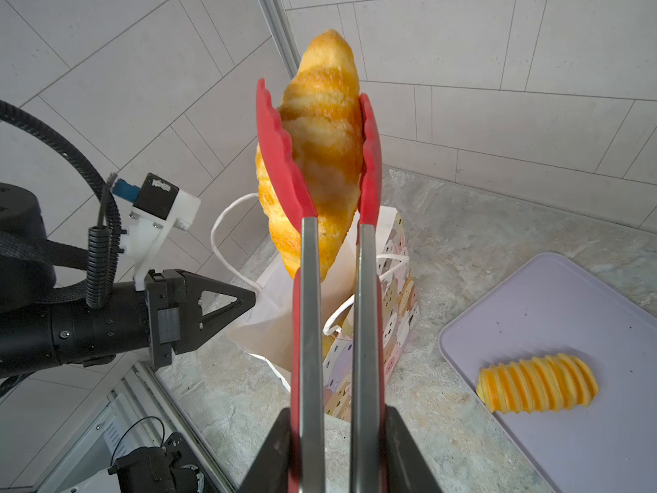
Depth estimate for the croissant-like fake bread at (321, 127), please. about 13.0 cm
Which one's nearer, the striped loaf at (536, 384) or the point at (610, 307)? the striped loaf at (536, 384)
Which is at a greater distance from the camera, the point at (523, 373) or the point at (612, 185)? the point at (612, 185)
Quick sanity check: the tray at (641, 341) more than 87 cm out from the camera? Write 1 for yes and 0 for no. 0
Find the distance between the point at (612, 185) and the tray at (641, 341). about 24.4 cm
